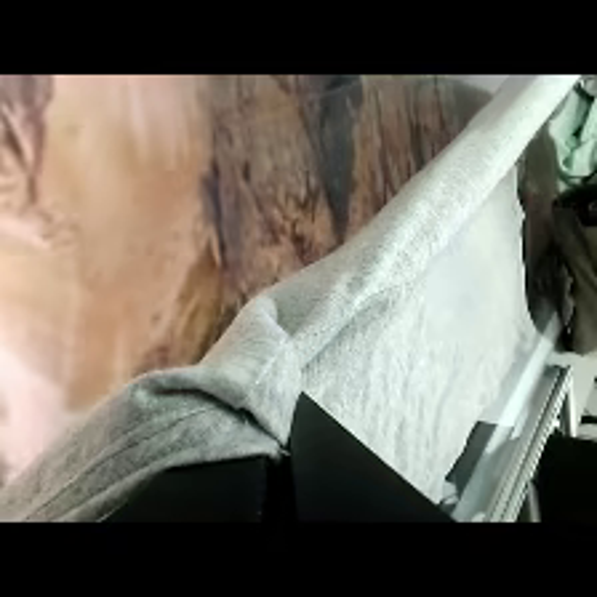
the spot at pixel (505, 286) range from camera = 27 inches.
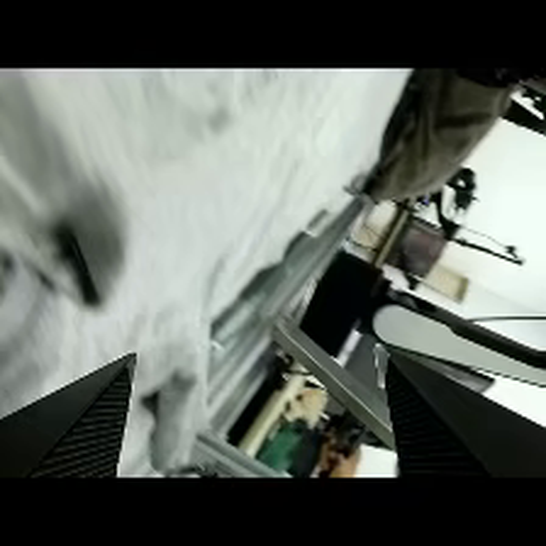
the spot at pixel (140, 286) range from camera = 10 inches.
